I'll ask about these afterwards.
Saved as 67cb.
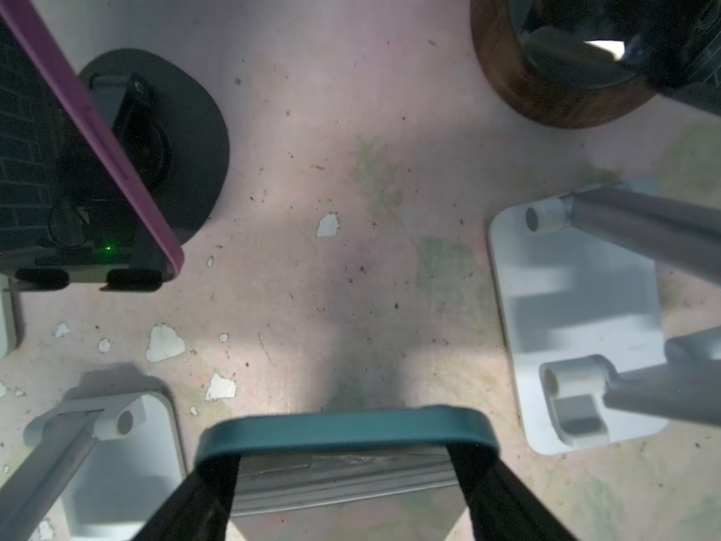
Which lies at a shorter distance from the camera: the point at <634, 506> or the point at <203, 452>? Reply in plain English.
The point at <203, 452> is nearer the lens.

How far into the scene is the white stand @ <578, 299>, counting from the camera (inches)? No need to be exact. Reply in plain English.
Looks like 6 in.

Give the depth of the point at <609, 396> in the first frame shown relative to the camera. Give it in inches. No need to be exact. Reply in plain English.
4 in from the camera.

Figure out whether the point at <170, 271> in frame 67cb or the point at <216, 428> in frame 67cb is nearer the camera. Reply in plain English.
The point at <216, 428> in frame 67cb is nearer the lens.

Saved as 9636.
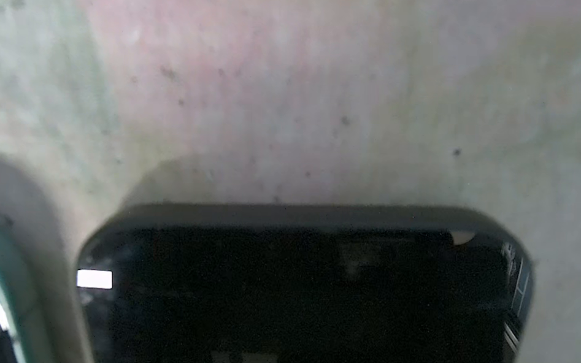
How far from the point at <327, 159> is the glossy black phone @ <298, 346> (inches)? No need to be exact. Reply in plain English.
Close to 1 in.

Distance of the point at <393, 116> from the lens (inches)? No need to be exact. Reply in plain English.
Its depth is about 3 in.

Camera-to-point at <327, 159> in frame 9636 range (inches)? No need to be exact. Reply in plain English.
Somewhere near 3 in.

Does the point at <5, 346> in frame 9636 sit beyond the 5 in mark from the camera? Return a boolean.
False

